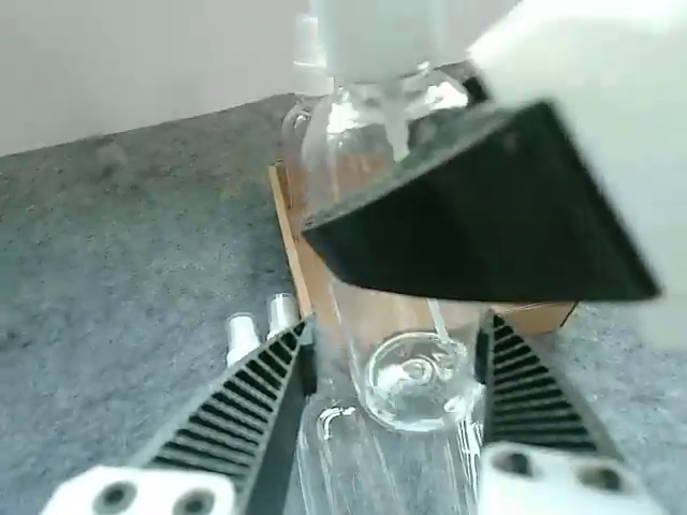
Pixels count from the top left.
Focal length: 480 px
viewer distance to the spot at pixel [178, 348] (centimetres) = 28
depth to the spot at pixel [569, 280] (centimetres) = 6
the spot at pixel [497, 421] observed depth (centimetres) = 9
